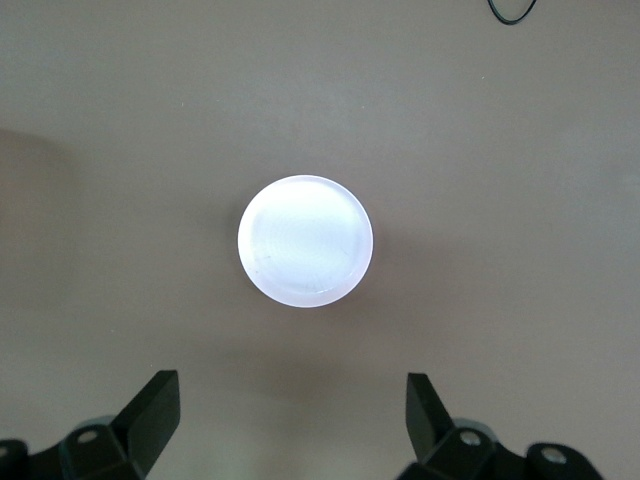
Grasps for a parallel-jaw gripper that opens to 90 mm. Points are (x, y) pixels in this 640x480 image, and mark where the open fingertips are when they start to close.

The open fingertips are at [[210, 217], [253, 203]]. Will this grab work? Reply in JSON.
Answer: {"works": false, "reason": "finger_hits_object"}

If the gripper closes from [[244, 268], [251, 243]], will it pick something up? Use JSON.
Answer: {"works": false, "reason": "finger_hits_object"}

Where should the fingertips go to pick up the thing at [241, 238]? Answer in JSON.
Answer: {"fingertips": [[349, 230], [374, 217]]}

